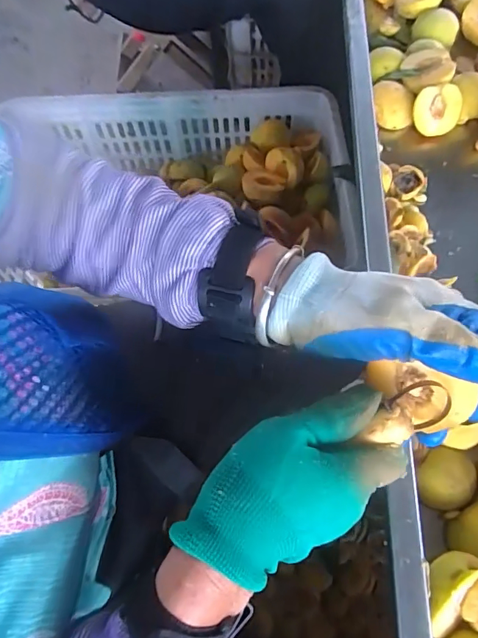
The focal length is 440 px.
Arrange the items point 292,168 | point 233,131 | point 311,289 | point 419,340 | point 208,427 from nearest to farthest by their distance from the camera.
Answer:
point 419,340, point 311,289, point 208,427, point 292,168, point 233,131

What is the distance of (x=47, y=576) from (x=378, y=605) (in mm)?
410

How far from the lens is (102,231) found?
0.965 ft

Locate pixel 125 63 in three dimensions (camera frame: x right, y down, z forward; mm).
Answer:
(-274, -632, 1226)

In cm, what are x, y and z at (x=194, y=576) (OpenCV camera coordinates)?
(-1.9, 12.2, 19.9)

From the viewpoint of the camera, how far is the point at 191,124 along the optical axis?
798 millimetres

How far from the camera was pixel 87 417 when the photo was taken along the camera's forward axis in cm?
25.6

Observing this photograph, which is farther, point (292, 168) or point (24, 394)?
point (292, 168)

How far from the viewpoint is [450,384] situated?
23.1 centimetres

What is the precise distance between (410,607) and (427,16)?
26.75 inches

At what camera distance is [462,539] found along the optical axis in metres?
0.305

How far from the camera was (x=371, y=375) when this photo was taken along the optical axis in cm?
25.3

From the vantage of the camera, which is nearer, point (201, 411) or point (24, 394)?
point (24, 394)

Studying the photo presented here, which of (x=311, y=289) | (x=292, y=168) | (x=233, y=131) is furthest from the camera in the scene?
(x=233, y=131)

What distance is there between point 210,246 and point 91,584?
9.72 inches

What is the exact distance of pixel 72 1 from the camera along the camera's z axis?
0.947 metres

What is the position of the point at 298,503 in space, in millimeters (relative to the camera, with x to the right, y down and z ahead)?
(31, 92, 206)

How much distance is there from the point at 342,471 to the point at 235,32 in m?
1.022

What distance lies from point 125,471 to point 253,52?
95.0 centimetres

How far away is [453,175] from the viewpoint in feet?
1.649

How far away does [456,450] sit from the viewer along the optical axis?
33.5cm

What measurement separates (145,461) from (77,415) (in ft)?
0.502

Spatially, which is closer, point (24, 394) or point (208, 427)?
point (24, 394)
